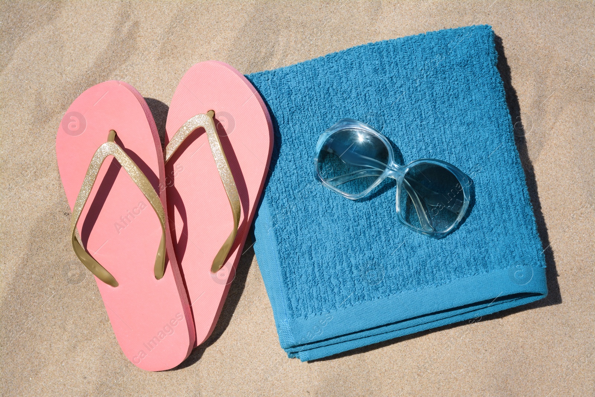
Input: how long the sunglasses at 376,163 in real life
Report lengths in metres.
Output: Estimated 0.137 metres.
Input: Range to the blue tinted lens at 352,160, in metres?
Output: Roughly 0.427 metres.
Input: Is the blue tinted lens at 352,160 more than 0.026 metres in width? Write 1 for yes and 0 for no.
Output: 1
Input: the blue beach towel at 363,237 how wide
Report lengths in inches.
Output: 9.4 inches
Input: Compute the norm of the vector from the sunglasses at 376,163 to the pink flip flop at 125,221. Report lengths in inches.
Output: I'd say 9.1 inches.
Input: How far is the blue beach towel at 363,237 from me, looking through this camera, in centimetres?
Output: About 43.8 centimetres.
